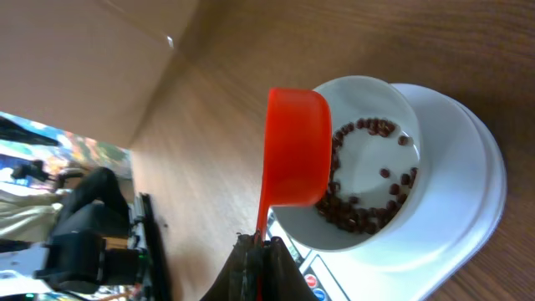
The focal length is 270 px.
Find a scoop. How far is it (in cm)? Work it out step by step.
Location: (298, 146)
Edge pixels: (263, 162), (329, 167)
Apparent size = sqrt((329 - 263)^2 + (167 - 162)^2) = 66 px
Actual size: about 2.6 cm
Depth = focal length * actual size / apparent size = 270 * 2.6 / 66 = 10.6 cm
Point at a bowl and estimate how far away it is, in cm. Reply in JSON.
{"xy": [367, 99], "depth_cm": 20.0}
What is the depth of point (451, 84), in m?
0.22
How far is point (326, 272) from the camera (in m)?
0.23
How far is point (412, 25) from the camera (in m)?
0.26
